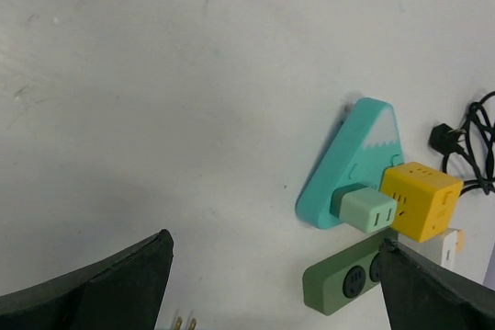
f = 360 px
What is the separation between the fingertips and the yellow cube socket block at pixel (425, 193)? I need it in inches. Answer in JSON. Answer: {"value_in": 9.1}
